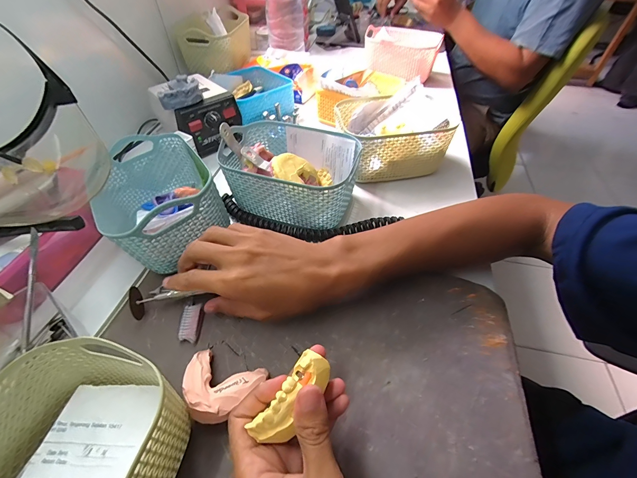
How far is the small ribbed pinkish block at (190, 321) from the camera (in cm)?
29.3
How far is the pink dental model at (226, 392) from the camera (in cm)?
24.4
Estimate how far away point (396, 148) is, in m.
0.415
